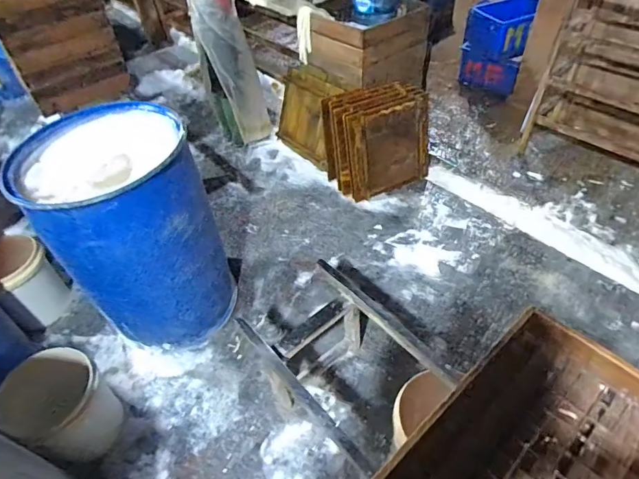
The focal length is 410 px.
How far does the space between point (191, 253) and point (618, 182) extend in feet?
7.784

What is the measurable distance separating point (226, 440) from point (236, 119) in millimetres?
1934

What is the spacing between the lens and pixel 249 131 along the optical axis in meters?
2.791

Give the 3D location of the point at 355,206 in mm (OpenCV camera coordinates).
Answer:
(205, -192, 2392)

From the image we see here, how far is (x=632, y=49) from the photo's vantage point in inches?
86.05

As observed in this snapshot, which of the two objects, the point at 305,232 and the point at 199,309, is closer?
the point at 199,309

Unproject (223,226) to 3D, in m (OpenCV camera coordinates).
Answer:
(-0.537, -0.075, 2.312)

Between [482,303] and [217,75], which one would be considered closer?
[482,303]

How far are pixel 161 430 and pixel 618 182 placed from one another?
8.748 ft

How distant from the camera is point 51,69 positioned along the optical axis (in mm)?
2189

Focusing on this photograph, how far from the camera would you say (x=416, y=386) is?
1.267 meters

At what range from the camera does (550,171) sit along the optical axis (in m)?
2.488

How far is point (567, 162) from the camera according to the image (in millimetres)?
2499

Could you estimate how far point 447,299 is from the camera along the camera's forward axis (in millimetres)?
1942

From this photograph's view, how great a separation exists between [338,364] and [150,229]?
893 mm

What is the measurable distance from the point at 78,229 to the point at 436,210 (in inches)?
69.79

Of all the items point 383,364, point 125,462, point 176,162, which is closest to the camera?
point 176,162

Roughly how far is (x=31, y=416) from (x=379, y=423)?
1276mm

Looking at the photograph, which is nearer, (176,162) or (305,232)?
(176,162)

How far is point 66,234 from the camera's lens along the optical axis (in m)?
1.265

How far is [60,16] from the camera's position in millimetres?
2142

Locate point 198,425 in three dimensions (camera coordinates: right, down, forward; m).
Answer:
(-0.472, 0.725, 1.617)

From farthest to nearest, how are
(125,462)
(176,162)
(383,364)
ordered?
(383,364), (125,462), (176,162)
